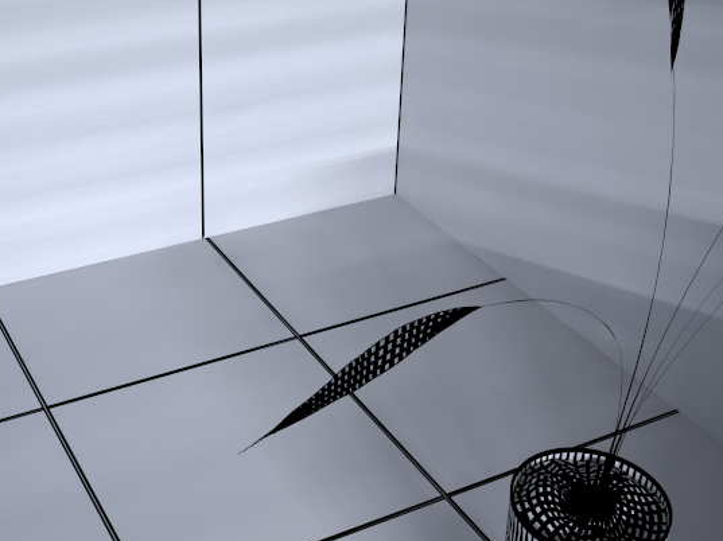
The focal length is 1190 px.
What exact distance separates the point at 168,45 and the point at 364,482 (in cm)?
117

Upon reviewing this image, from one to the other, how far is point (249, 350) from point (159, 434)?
350mm

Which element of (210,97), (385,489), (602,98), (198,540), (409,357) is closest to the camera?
(198,540)

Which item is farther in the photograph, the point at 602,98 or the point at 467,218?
the point at 467,218

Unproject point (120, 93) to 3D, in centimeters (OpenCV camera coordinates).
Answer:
(-59, -43, 284)

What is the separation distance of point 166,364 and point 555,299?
3.08ft

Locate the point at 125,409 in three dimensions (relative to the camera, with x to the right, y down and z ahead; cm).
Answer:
(-50, 29, 252)

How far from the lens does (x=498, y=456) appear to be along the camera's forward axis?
2.46 m

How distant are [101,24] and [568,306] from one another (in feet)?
4.23

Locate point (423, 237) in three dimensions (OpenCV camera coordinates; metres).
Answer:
(0.17, -0.09, 3.23)

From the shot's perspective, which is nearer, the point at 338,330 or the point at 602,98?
the point at 602,98

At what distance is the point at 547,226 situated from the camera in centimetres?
286

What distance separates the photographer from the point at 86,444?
7.94 ft

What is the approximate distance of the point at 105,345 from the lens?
2721 mm

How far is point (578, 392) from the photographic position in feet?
8.73

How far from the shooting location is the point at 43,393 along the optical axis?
8.38 feet

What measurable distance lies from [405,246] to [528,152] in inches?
19.1

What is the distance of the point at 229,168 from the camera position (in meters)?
3.11

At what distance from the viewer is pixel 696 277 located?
2.47 meters

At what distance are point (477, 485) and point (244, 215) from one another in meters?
1.13

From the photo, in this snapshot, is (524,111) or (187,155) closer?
(524,111)

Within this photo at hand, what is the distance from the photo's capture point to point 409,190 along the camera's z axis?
11.1ft

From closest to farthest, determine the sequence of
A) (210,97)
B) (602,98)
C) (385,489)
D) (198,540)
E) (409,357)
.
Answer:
(198,540) < (385,489) < (602,98) < (409,357) < (210,97)
